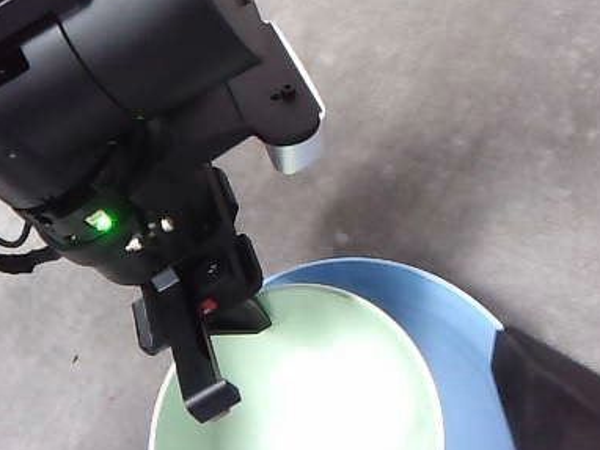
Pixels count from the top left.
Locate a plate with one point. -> (487, 420)
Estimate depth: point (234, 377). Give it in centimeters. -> 36.1 centimeters.
